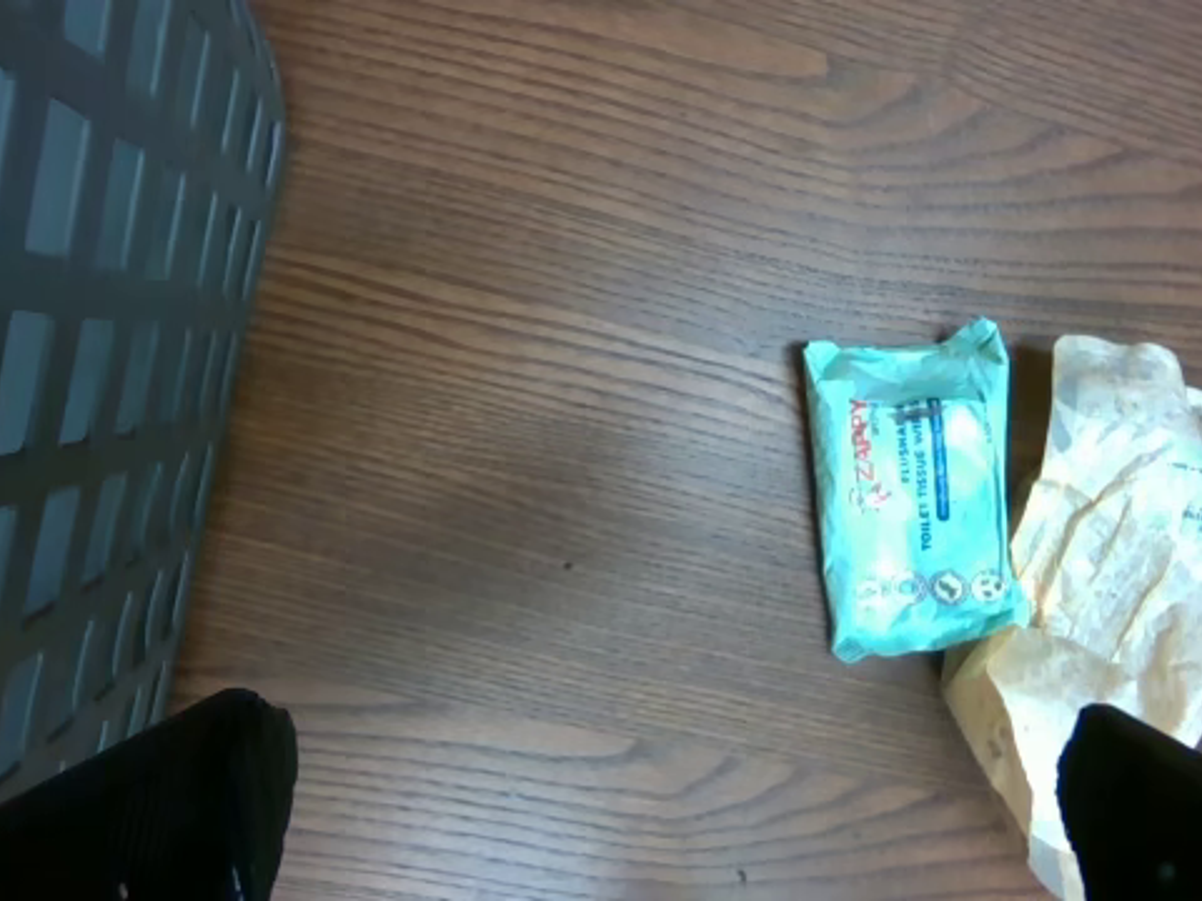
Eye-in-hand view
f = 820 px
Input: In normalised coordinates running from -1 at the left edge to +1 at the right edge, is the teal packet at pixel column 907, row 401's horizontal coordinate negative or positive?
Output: positive
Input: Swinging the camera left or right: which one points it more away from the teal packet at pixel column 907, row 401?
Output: left
